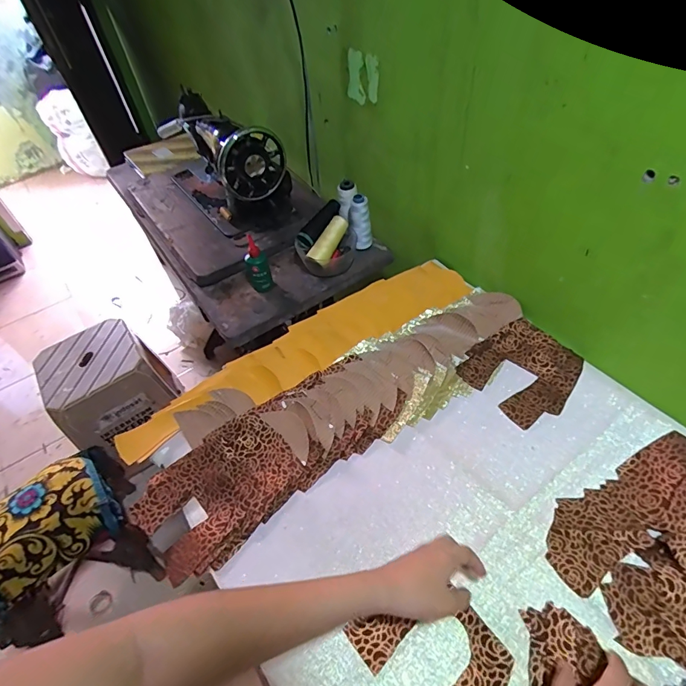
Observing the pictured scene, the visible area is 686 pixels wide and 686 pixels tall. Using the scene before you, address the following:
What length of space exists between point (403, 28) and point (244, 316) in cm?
55.1

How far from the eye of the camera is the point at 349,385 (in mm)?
660

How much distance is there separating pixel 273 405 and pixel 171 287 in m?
1.761

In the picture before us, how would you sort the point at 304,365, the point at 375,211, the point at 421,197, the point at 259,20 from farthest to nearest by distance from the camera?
the point at 259,20 > the point at 375,211 > the point at 421,197 > the point at 304,365

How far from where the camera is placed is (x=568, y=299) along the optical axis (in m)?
0.636

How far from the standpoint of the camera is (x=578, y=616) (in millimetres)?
445

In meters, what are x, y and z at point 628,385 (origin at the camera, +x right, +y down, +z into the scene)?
(0.423, 0.063, 0.623)

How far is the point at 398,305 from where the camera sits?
761mm

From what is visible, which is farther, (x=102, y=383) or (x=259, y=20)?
(x=102, y=383)

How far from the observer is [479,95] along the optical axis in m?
0.606

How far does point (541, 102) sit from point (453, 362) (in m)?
0.371

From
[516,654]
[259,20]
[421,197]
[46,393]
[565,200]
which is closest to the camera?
[516,654]

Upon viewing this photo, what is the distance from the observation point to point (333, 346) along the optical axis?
0.705 m

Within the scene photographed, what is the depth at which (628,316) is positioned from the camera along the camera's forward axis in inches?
22.28

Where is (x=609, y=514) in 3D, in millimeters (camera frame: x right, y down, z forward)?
(322, 207, 509)

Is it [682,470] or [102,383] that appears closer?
[682,470]

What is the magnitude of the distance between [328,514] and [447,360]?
0.983 feet

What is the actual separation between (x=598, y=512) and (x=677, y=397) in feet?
0.678

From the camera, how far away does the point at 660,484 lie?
510 mm

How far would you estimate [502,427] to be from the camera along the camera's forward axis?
0.601 metres

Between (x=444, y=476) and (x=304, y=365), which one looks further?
(x=304, y=365)

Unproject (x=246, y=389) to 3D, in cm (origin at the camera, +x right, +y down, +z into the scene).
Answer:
(-15.1, 7.4, 66.3)

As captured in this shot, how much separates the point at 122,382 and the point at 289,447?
2.670ft
